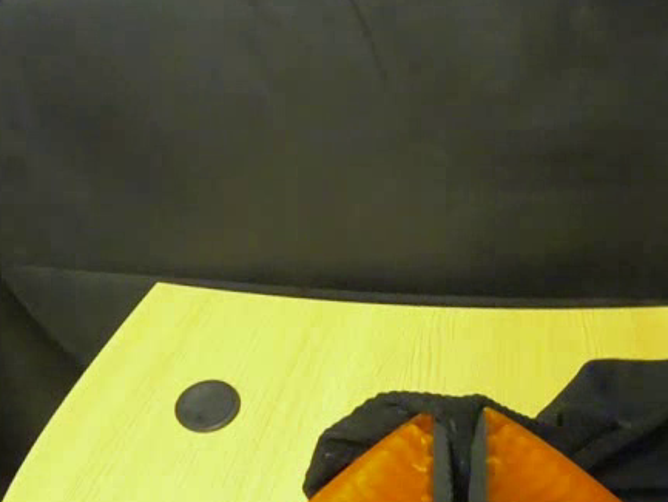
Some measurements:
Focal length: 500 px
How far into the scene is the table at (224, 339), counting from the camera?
Roughly 41.6 cm from the viewpoint.
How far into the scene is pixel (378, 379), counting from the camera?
Roughly 35.7 cm from the viewpoint.
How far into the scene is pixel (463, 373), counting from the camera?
Roughly 34.6 cm from the viewpoint.
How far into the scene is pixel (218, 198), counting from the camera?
Roughly 46.2 cm from the viewpoint.
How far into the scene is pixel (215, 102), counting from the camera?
Roughly 40.0 cm from the viewpoint.
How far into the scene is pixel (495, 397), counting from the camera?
Roughly 32.0 cm from the viewpoint.
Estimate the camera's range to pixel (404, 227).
About 42.1 cm from the camera.
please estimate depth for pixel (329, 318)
42.7 cm from the camera.
